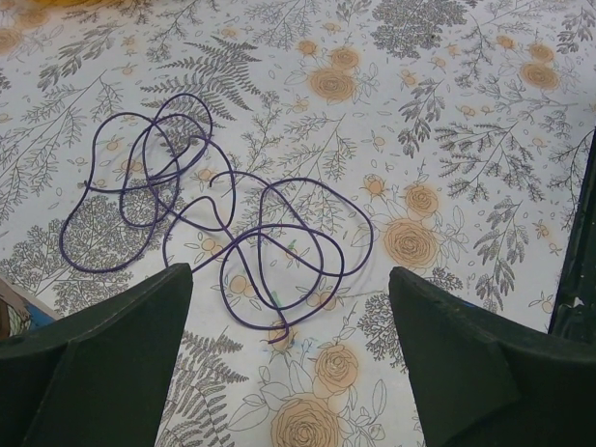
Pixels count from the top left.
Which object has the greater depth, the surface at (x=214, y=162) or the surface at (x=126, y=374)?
The surface at (x=214, y=162)

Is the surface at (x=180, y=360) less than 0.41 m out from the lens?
Yep

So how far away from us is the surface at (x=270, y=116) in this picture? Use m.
0.331 m

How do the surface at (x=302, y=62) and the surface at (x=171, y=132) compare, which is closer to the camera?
The surface at (x=171, y=132)

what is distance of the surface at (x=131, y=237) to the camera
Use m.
0.263 m

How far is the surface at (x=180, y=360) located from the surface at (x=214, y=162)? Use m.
0.151 m

